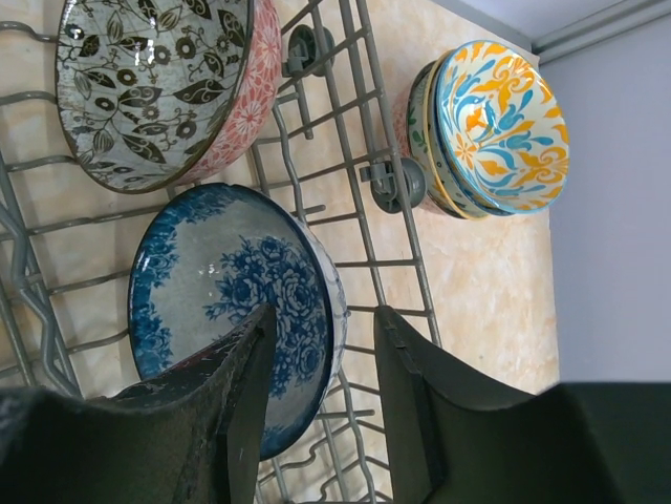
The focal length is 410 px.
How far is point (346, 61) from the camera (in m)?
0.313
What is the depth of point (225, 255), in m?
0.218
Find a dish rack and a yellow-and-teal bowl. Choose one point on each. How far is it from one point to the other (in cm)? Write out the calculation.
Dish rack: pixel (352, 477), depth ≈ 29.8 cm
Yellow-and-teal bowl: pixel (501, 125), depth ≈ 32.0 cm
Difference across the image ≈ 28.8 cm
Depth difference = 32.0 − 29.8 = 2.2 cm
Total distance = √(difference across the image² + depth difference²) = √(28.8² + 2.2²) = 28.9 cm
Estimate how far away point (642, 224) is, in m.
0.484
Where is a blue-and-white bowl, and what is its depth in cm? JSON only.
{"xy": [222, 252], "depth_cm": 21.6}
